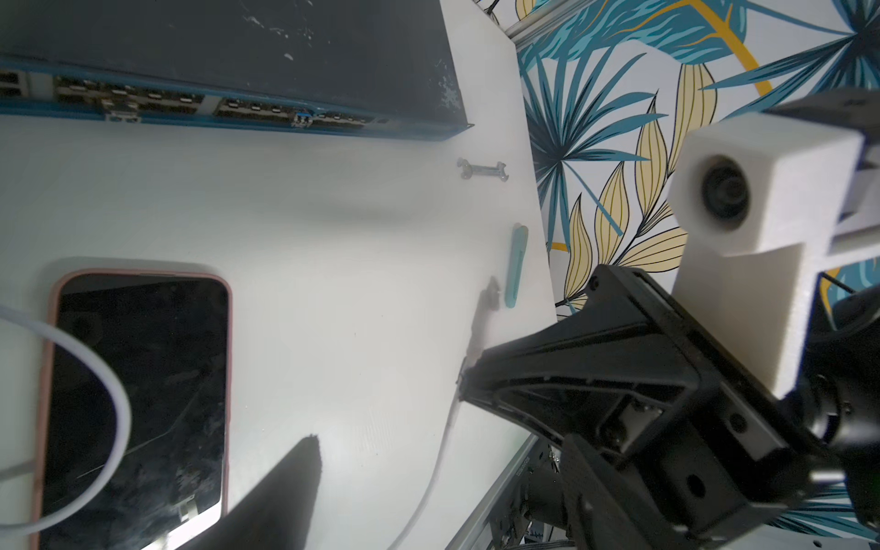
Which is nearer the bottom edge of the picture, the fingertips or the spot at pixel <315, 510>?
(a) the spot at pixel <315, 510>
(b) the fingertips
a
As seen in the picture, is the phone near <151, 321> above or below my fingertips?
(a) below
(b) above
b
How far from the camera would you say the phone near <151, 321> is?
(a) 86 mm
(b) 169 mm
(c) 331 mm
b
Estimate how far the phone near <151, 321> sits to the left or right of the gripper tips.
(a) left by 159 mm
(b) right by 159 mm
a
